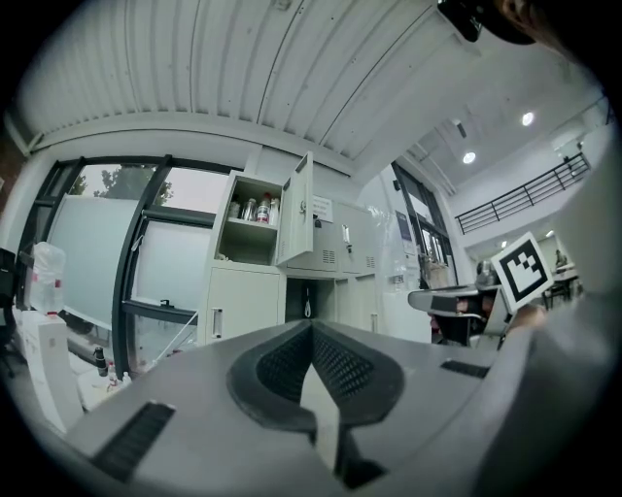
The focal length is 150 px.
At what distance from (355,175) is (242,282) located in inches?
69.12

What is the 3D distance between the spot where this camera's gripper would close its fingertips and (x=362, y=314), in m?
0.500

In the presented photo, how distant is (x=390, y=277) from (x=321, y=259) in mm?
615

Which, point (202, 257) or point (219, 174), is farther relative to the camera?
point (219, 174)

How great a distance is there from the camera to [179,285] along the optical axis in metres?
0.945

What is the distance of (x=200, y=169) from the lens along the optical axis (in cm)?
129.1

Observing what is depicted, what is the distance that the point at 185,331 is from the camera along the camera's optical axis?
913 mm

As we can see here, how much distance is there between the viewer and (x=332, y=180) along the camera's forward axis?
5.294 feet

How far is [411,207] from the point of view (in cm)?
295.5

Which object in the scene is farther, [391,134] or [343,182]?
[343,182]

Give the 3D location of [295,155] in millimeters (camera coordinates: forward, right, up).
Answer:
(1489, -150, 1038)

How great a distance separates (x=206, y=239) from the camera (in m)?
1.135

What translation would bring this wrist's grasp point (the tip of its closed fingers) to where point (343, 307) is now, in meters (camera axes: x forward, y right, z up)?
(0.519, 0.146, -0.214)

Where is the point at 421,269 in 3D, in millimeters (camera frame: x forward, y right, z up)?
(1915, 1701, -325)

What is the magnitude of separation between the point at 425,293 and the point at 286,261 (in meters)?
0.436

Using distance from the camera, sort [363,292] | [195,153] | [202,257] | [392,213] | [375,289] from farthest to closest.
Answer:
[392,213] → [195,153] → [202,257] → [363,292] → [375,289]

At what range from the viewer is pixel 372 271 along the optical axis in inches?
32.19

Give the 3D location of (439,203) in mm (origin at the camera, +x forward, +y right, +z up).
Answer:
(4307, 4858, 1673)

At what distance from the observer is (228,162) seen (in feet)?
4.544

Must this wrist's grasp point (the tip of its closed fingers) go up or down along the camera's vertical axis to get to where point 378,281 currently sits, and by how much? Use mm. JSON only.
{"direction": "down", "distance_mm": 62}

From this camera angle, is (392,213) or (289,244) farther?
(392,213)

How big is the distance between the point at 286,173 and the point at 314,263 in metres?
1.099

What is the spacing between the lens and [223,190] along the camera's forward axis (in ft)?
4.448

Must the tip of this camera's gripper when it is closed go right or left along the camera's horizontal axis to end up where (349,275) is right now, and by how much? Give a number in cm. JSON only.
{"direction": "right", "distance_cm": 19.8}

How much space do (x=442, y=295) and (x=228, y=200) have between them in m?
0.745

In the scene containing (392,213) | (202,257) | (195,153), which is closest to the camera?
(202,257)

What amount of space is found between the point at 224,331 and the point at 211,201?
4.290 feet
